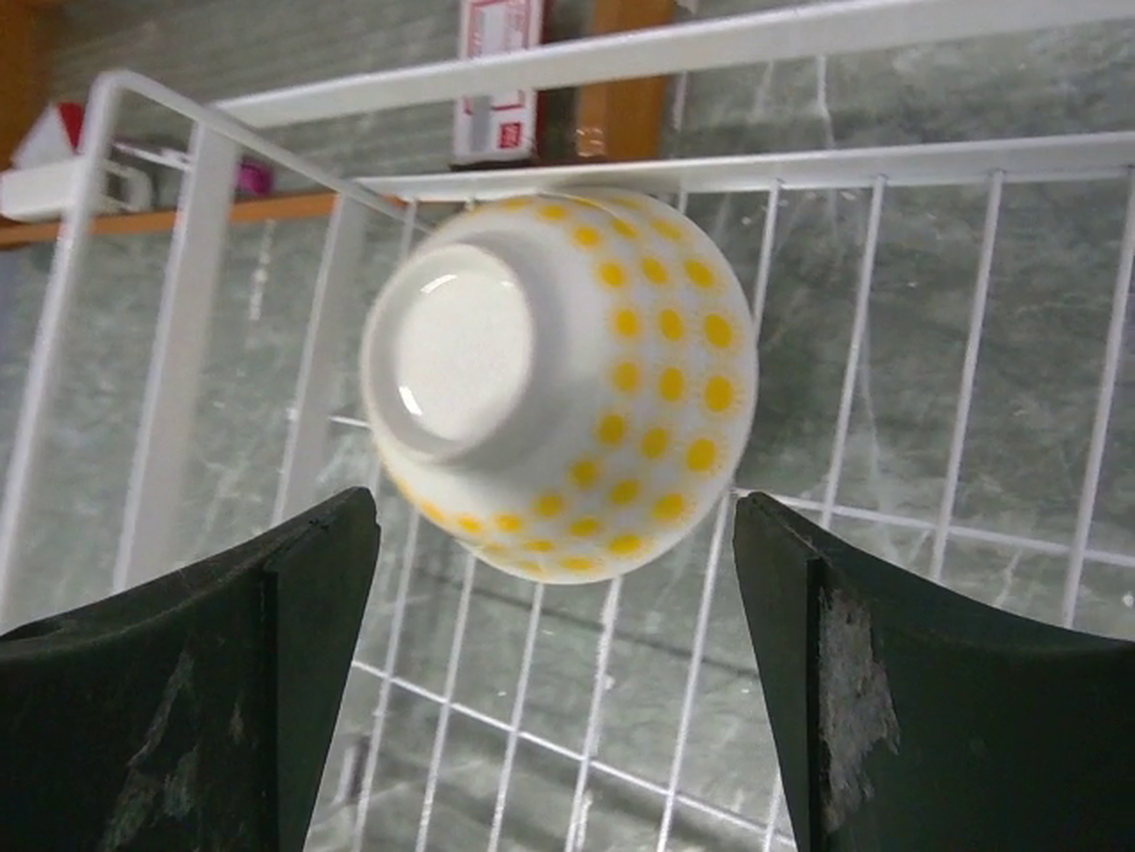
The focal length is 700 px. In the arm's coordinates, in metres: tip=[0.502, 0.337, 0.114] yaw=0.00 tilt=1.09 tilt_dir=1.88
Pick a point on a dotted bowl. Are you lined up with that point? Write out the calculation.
Dotted bowl: at (586, 382)
Spot straight below the gripper: (617, 501)
Error right in the image ≈ 0.000 m
Error up in the image ≈ 0.027 m
Image right, in the arm's axes = (cos(yaw), sin(yaw)) = (cos(0.00), sin(0.00)) = (1.000, 0.000)
Image up, in the arm's axes = (-sin(yaw), cos(yaw)) = (0.000, 1.000)
Move = error right * image right + error up * image up = 0.000 * (1.000, 0.000) + 0.027 * (0.000, 1.000) = (0.000, 0.027) m
New position = tip + move = (0.502, 0.337) + (0.000, 0.027) = (0.502, 0.364) m
Length of the move = sqrt(0.000^2 + 0.027^2) = 0.027 m
Lined up (within 0.02 m)? 0.027 >= 0.02, so no
